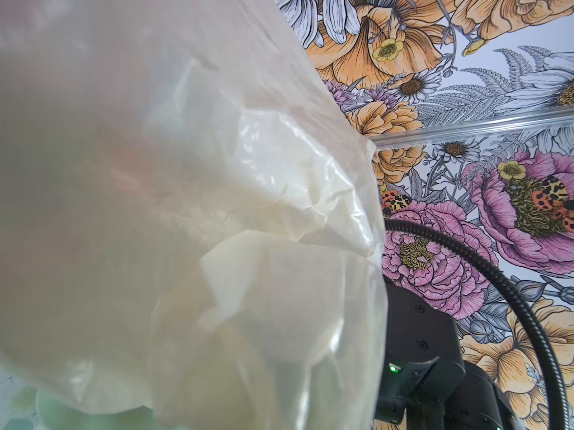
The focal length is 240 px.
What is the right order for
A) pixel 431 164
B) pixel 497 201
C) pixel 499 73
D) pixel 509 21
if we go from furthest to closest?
pixel 431 164 → pixel 497 201 → pixel 499 73 → pixel 509 21

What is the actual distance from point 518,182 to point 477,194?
0.324ft

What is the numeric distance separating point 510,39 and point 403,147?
14.51 inches

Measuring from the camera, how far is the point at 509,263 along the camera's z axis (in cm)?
66.8

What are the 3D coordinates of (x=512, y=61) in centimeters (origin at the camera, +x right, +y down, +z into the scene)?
(52.9, -34.0, 57.4)

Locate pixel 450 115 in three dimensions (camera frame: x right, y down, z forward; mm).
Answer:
(506, -289, 756)

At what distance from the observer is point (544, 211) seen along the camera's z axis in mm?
665

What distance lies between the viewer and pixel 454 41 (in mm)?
544

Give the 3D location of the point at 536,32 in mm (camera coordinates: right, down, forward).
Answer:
(526, -359, 513)

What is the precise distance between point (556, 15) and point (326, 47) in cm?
44.8

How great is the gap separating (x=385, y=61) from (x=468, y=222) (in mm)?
495

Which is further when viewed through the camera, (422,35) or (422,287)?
(422,287)

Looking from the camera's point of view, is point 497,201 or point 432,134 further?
point 432,134

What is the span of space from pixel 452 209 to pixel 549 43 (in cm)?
40.6

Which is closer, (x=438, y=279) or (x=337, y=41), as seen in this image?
(x=337, y=41)

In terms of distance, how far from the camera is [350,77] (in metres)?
0.657

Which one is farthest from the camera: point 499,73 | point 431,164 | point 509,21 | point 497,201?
point 431,164

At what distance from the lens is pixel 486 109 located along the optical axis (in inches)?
28.26

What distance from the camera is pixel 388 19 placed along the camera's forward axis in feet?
1.666

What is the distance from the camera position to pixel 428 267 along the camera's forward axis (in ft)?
2.439

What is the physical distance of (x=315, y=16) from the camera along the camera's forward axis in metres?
0.514

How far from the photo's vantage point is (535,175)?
0.693 metres

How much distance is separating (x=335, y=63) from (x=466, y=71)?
32.5 centimetres
